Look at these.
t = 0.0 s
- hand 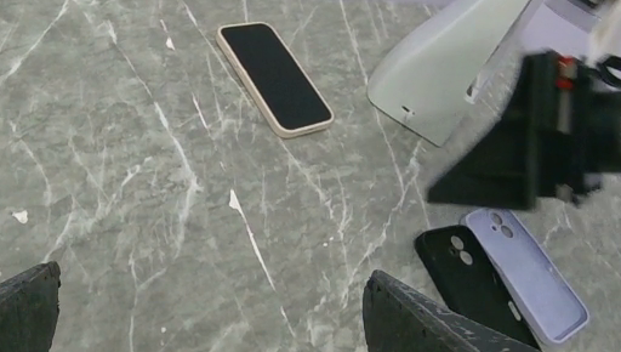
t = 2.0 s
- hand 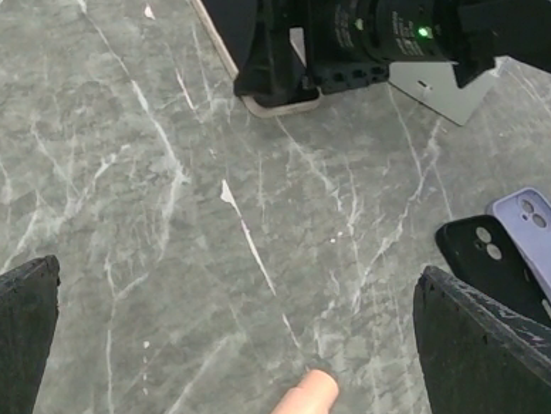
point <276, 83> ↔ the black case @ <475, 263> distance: 23.3cm.
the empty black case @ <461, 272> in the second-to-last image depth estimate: 53.6cm.
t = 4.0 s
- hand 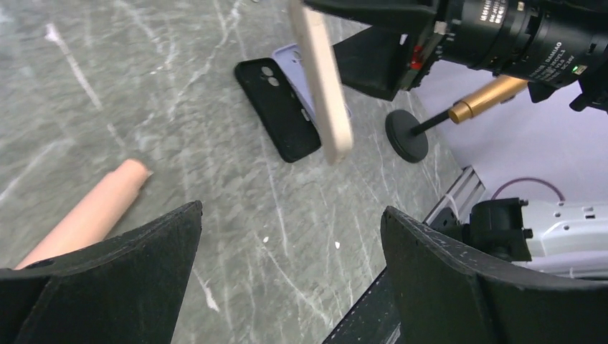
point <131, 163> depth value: 27.6cm.
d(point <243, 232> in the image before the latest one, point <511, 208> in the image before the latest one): 28.3cm.
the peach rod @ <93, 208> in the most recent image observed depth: 24.3cm.
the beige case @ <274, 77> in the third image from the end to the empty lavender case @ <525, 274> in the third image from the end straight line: 33.5cm.
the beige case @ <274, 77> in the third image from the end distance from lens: 56.7cm.
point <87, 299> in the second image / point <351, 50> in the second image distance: 24.3cm.
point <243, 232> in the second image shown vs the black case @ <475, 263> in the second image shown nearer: Point <243, 232> in the second image shown.
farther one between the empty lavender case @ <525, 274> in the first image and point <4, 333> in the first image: The empty lavender case @ <525, 274> in the first image.
